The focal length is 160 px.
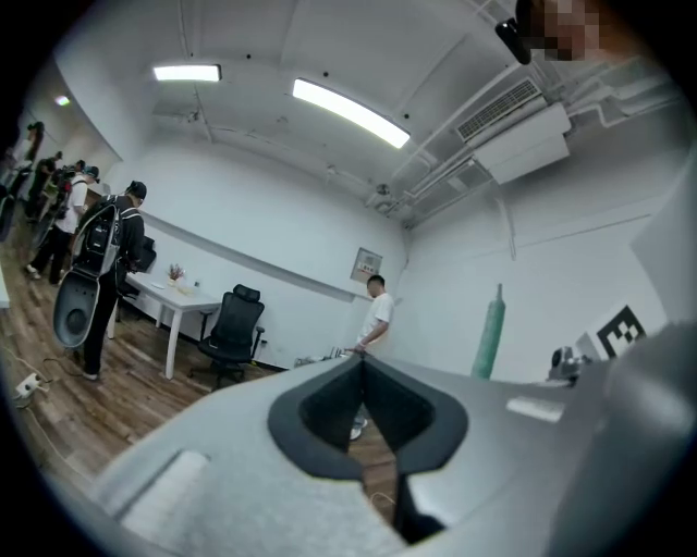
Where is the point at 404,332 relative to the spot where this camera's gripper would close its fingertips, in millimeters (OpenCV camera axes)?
(711, 802, 2245)

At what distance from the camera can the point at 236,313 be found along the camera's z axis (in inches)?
66.15

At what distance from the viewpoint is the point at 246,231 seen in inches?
80.29

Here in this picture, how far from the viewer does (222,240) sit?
1.897 m

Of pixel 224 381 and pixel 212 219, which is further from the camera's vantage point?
pixel 212 219

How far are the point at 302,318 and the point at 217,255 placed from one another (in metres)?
1.532

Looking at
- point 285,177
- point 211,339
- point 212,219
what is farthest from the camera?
point 285,177

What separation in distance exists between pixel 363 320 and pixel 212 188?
10.436 ft

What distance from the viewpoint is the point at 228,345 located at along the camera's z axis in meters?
1.415

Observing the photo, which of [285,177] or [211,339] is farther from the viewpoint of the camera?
[285,177]

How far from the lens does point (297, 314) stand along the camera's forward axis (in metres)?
2.276

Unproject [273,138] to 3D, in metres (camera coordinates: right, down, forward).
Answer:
(-1.273, -2.112, 1.922)

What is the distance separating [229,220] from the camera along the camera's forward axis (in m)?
1.944

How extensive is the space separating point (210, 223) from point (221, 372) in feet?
6.505

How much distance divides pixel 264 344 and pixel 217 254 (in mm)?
1446

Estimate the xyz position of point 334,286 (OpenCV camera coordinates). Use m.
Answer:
(-0.335, 0.165, 2.481)

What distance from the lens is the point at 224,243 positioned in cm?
191.0

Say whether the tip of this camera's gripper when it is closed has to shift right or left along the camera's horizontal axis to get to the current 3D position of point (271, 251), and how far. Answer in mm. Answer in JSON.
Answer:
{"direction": "left", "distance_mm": 1214}

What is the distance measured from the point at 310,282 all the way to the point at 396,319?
59.28 inches

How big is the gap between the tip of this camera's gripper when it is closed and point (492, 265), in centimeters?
193.4

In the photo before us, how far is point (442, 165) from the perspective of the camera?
1.670 m

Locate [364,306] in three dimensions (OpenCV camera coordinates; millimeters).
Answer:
(121, 498, 2653)

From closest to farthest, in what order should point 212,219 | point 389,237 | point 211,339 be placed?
point 211,339
point 212,219
point 389,237

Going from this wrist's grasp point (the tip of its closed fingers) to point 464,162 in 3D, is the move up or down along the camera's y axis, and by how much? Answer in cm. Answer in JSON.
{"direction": "up", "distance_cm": 141.5}

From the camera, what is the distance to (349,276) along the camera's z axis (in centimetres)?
258.1

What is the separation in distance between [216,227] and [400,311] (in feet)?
10.163

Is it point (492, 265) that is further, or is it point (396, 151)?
point (396, 151)
